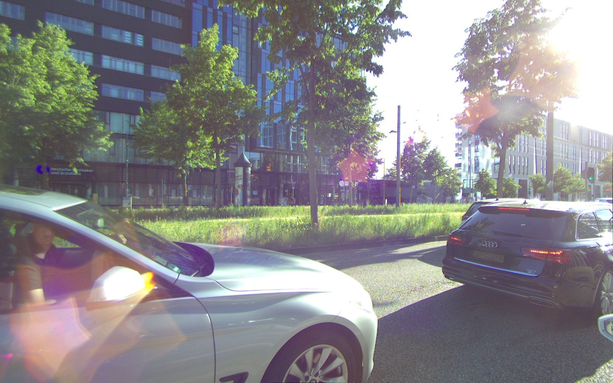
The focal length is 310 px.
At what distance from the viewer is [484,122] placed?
1320cm

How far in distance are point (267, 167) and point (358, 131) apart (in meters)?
29.8

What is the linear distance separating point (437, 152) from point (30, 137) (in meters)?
31.5

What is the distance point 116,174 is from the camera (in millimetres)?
37856

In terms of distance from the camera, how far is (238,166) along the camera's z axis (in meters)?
29.2

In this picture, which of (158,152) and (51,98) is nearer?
(51,98)

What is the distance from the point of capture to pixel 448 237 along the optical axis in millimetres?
4780

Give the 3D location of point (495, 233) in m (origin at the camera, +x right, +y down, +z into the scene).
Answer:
(2.45, 0.50, 4.11)

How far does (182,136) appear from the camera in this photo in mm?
17575

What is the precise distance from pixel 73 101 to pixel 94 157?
1605cm

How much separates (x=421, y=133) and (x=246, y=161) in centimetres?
2639

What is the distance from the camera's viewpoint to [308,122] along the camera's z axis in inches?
356

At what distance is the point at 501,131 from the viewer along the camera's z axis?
14.4 metres

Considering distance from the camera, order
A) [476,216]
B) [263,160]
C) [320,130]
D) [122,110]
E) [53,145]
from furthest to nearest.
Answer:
[263,160]
[122,110]
[53,145]
[320,130]
[476,216]

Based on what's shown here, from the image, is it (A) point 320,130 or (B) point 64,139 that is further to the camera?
(B) point 64,139

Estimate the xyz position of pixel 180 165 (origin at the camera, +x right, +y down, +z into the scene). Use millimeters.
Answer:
(-11248, -2433, 27654)

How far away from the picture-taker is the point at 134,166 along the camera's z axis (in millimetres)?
38841

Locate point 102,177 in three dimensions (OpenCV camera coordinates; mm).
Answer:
(-24399, -1835, 37111)

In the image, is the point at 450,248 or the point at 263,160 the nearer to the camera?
the point at 450,248

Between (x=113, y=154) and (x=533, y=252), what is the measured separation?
142ft

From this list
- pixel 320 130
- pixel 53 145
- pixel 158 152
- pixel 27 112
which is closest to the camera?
pixel 27 112

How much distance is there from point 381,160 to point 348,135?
1724 centimetres

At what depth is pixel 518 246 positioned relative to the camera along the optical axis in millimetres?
3801
